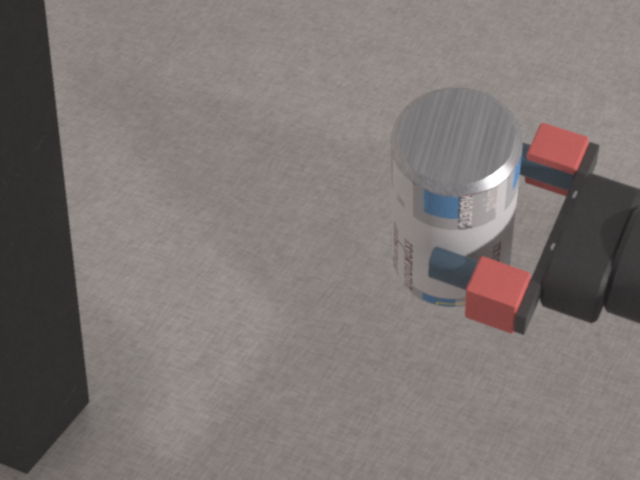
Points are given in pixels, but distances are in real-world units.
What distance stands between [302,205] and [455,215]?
4.879ft

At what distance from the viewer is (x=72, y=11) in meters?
2.718

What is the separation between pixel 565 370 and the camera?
2.066 m

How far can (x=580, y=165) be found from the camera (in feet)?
2.904

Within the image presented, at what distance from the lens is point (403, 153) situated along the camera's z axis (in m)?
0.832

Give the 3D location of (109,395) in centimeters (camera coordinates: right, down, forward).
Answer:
(-25.5, 18.9, 202.7)

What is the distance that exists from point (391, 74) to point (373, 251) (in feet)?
1.420

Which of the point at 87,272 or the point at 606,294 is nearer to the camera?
the point at 606,294

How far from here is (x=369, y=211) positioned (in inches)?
91.03

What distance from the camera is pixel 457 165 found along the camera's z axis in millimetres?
827

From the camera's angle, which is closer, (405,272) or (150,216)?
(405,272)

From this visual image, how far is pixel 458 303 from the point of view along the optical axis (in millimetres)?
916

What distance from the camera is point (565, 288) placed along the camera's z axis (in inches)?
33.19

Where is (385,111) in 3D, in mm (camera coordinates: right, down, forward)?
(98, -192, 2501)

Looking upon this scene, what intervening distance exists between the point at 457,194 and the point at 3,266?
3.278ft

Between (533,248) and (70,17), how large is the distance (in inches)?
35.66

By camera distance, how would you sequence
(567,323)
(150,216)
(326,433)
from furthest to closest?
(150,216) > (567,323) > (326,433)
